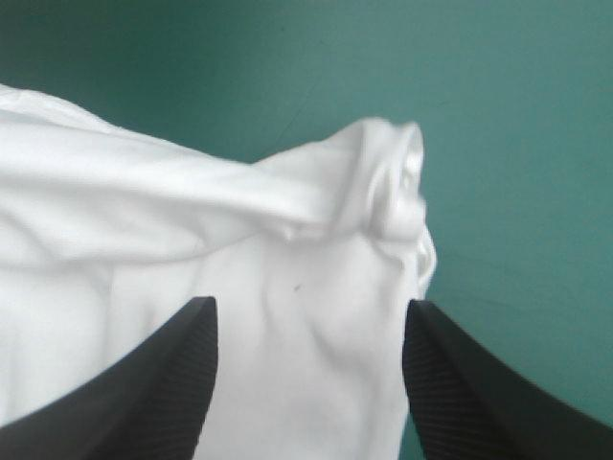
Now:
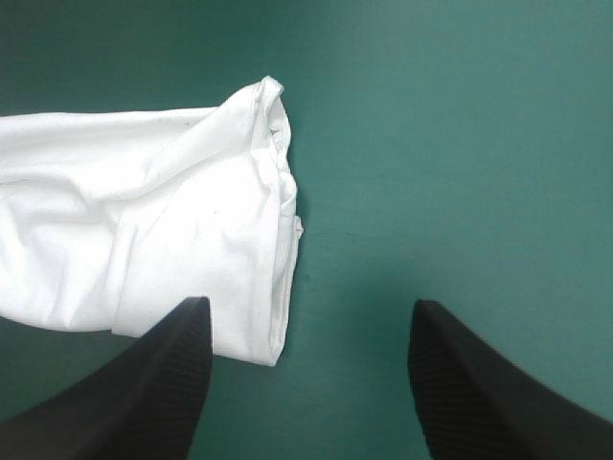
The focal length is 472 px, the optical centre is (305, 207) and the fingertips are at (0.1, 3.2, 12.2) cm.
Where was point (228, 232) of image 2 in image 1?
[326, 331]
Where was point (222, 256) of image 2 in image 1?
[317, 370]
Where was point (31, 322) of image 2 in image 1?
out of view
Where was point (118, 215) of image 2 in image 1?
[109, 273]
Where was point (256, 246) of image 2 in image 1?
[379, 365]
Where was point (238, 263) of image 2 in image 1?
[347, 386]
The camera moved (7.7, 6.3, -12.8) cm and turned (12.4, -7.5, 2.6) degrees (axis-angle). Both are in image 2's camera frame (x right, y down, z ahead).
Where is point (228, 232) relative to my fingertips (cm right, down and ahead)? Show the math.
Match in image 1: (326, 331)
Lens distortion: small
With the camera's turn undone = (326, 331) rotated by (-12.4, 7.5, -2.6) degrees = (402, 449)
Shift in y = 449 - 232 = 217 px
Pixels from centre = 449 - 207 = 242 px
Depth = (focal length * move down - pixels from centre * move ahead) / shift = (472 * 6.3 - 242 * (-12.8)) / 217 = (2973.6 - (-3097.6)) / 217 = 6071.2 / 217 = 28.0 cm
Right of the camera = (x - centre x) * depth / focal length = (228 - 305) * 28.0 / 472 = -4.6 cm
Down from the camera = (y - centre y) * depth / focal length = (232 - 207) * 28.0 / 472 = 1.5 cm
Offset = (right, down, depth) - fingertips = (-4.6, 1.5, 28.0) - (0.1, 3.2, 12.2) = (-4.7, -1.7, 15.8) cm
Between the fingers? no
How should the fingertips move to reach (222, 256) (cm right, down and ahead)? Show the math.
Match in image 1: (317, 370)
Lens distortion: small
With the camera's turn undone = (317, 370) rotated by (-12.4, 7.5, -2.6) degrees = (395, 497)
Shift in y = 497 - 256 = 241 px
Pixels from centre = 497 - 207 = 290 px
Depth = (focal length * move down - pixels from centre * move ahead) / shift = (472 * 6.3 - 290 * (-12.8)) / 241 = (2973.6 - (-3712)) / 241 = 6685.6 / 241 = 27.7 cm
Right of the camera = (x - centre x) * depth / focal length = (222 - 305) * 27.7 / 472 = -4.9 cm
Down from the camera = (y - centre y) * depth / focal length = (256 - 207) * 27.7 / 472 = 2.9 cm
Offset = (right, down, depth) - fingertips = (-4.9, 2.9, 27.7) - (0.1, 3.2, 12.2) = (-5.0, -0.3, 15.5) cm
Between the fingers? no
